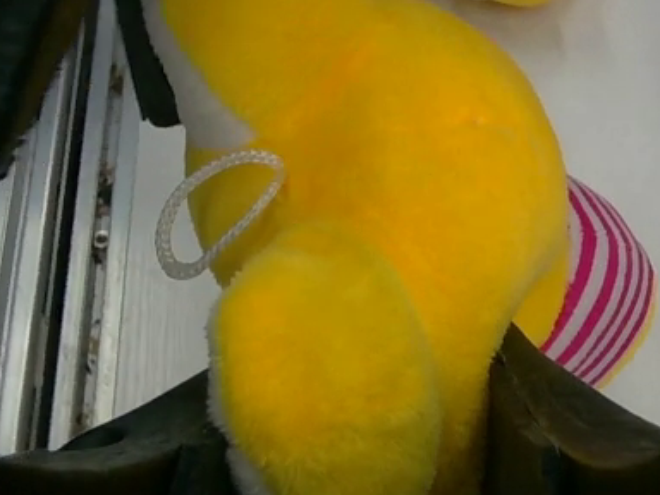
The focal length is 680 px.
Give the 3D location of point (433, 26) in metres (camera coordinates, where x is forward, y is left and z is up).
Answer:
(0.112, -0.018, 0.037)

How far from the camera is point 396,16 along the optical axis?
0.366 ft

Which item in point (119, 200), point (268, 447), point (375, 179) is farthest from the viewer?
point (119, 200)

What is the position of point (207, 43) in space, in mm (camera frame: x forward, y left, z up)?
(115, 20, 34)

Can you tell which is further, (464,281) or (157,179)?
(157,179)

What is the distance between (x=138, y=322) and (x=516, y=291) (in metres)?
0.281

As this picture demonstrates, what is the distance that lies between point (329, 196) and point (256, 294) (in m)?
0.025

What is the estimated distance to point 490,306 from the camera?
3.98 inches

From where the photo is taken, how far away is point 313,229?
99 millimetres

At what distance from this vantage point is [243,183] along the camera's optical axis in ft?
0.377

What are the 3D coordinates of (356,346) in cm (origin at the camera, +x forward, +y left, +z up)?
(8.6, -0.4, -1.2)

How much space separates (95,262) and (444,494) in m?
0.303

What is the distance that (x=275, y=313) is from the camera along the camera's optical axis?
0.085 m

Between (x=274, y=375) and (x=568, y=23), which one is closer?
(x=274, y=375)

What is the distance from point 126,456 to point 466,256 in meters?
0.054

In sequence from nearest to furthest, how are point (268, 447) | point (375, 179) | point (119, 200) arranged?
point (268, 447) → point (375, 179) → point (119, 200)

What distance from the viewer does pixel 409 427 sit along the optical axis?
87 mm

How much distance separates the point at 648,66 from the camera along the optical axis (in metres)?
0.415

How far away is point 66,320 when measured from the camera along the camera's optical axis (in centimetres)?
35.9

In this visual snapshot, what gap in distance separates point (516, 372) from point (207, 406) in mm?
42

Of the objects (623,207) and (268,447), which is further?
(623,207)

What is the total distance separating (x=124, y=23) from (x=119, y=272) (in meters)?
0.218

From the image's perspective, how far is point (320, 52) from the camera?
0.366 feet
